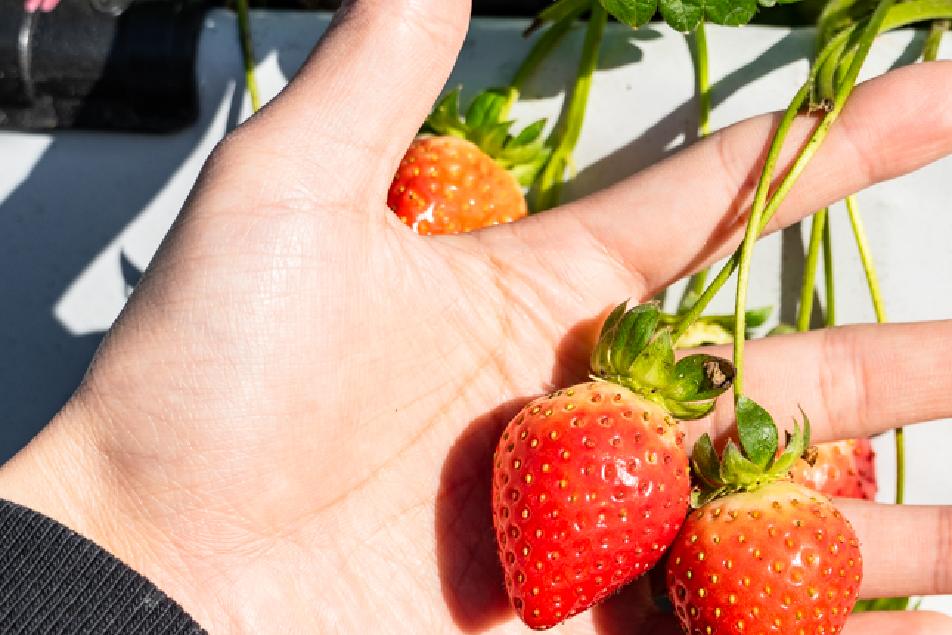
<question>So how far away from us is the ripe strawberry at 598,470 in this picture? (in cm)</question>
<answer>Maybe 18.4 cm.</answer>
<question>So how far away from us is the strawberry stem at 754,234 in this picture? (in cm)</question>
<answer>Maybe 19.1 cm.</answer>
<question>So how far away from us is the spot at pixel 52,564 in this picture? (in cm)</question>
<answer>Maybe 19.3 cm.</answer>
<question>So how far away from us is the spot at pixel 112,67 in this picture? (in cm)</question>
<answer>Maybe 23.9 cm.</answer>
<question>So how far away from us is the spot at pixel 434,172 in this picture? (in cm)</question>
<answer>Maybe 21.8 cm.</answer>
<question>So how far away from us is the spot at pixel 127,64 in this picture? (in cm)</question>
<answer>Maybe 23.8 cm.</answer>
